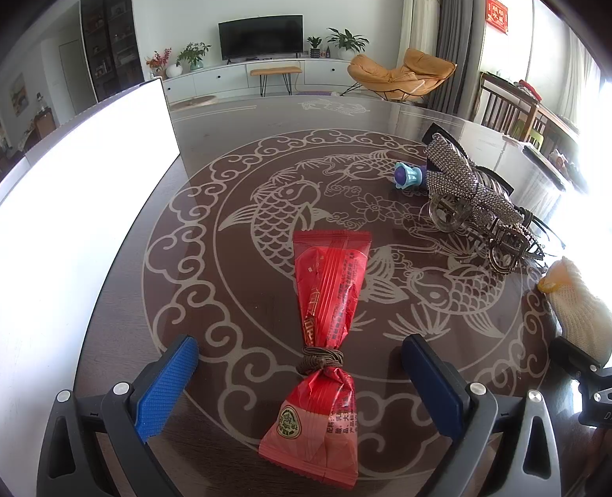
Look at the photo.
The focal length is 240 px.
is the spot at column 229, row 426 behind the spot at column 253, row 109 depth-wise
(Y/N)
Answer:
N.
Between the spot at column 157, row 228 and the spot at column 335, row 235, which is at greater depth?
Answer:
The spot at column 157, row 228 is the more distant one.
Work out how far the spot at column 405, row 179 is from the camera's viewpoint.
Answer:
That's 18.5 cm.
